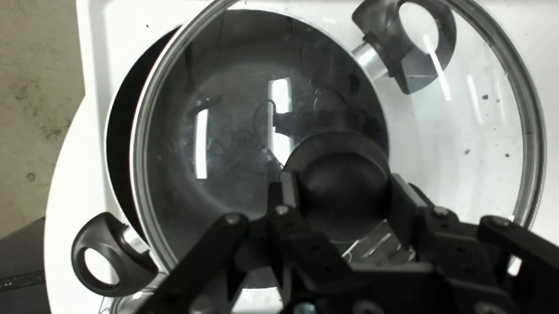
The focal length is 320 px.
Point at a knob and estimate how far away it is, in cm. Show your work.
Location: (343, 174)
Edge pixels: (323, 133), (365, 235)
Apparent size = √((365 - 323)² + (235 - 133)²) = 110 px
Actual size ≈ 5.6 cm
Depth = focal length × actual size / apparent size = 320 × 5.6 / 110 = 16.3 cm
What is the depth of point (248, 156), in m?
0.219
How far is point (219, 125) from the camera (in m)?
0.219
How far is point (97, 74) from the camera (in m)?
0.370
